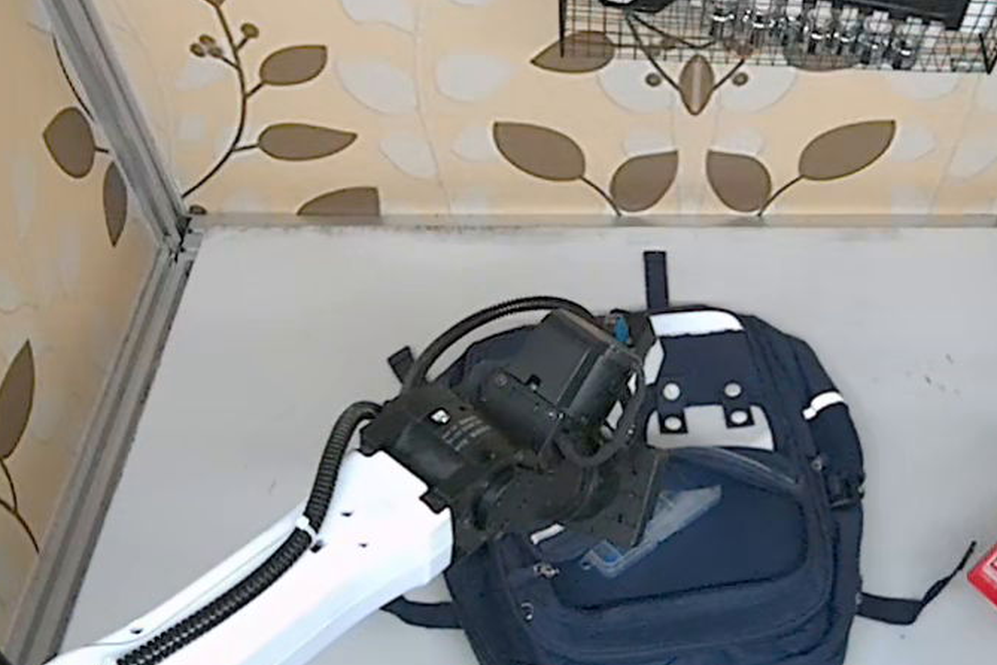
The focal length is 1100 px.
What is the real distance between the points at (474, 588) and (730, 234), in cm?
52.3
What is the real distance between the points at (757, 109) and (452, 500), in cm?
73.1
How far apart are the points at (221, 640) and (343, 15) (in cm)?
75.8
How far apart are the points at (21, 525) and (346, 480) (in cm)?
63.7
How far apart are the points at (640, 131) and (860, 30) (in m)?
0.334
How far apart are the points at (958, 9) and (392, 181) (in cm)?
64.6
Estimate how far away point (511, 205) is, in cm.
125.1
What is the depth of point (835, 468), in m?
0.963
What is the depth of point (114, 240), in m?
1.172
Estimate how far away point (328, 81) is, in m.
1.121
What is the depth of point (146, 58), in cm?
111.5
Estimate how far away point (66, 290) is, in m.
1.071
